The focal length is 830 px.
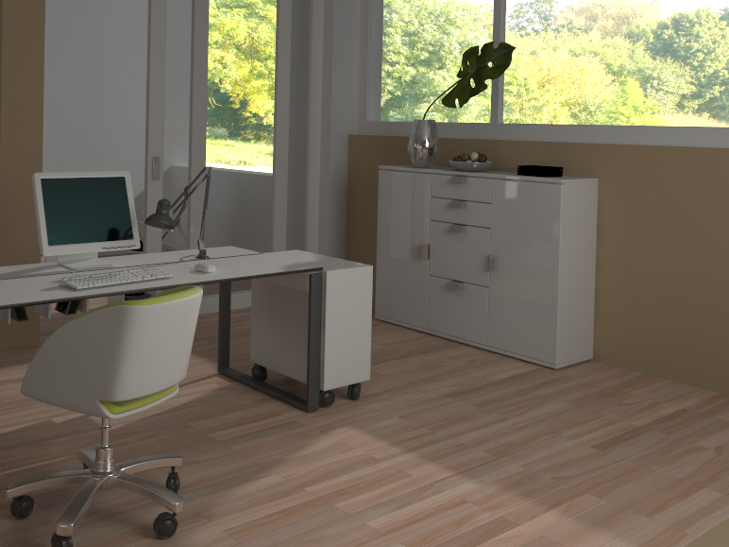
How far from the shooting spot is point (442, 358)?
511 centimetres

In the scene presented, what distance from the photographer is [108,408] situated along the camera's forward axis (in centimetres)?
274

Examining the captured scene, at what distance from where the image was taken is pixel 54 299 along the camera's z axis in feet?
10.3

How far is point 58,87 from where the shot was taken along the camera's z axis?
7784 mm

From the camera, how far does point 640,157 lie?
15.6 feet

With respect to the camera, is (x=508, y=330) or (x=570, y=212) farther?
(x=508, y=330)

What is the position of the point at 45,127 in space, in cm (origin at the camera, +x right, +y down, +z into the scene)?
(-306, -139, 778)

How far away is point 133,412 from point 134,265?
122cm

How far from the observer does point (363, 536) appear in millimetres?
2958

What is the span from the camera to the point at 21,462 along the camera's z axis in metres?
3.43

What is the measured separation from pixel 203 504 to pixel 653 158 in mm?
3091

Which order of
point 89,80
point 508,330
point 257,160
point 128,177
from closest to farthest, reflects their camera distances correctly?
point 128,177
point 508,330
point 257,160
point 89,80

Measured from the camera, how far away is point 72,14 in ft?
25.4

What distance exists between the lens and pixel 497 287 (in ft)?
17.0

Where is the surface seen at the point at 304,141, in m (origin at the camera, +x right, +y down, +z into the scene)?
(-0.47, -1.04, 6.49)

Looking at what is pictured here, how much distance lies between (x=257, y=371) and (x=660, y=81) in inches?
110

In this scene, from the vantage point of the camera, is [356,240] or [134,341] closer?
[134,341]

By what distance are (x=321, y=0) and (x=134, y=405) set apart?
441 cm

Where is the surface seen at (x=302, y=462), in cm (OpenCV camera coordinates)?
(-25, 76, 354)

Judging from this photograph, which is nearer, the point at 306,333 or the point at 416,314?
the point at 306,333

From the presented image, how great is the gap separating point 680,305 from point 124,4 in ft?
20.0

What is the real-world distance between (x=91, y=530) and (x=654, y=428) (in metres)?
2.54

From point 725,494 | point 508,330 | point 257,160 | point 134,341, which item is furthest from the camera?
point 257,160
